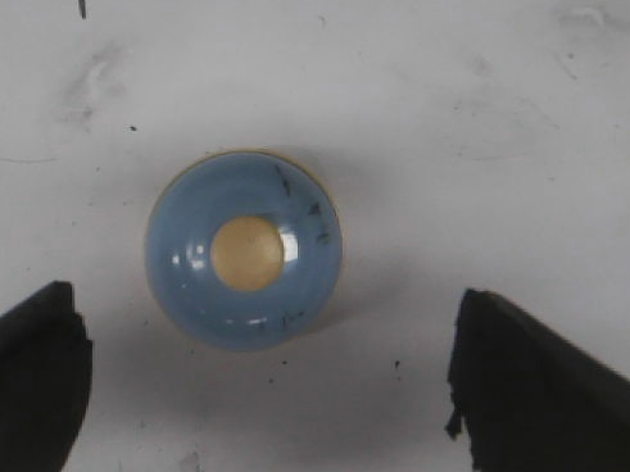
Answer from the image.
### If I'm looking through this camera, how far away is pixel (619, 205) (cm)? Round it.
About 22 cm.

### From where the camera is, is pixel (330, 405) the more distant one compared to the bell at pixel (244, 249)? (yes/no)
Yes.

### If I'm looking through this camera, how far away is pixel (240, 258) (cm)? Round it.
About 17 cm.

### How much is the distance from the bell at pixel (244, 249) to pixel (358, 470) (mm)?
About 89 mm.

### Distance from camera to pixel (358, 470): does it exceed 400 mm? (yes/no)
No.

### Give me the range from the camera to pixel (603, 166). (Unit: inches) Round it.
About 9 in.

